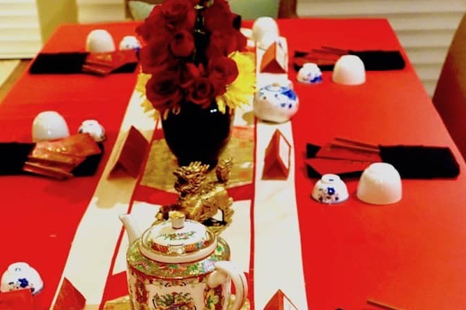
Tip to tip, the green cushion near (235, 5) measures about 0.52 meters.
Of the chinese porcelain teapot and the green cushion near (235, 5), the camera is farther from the green cushion.
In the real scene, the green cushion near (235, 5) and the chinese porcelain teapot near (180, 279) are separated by 2.36 meters, point to point.
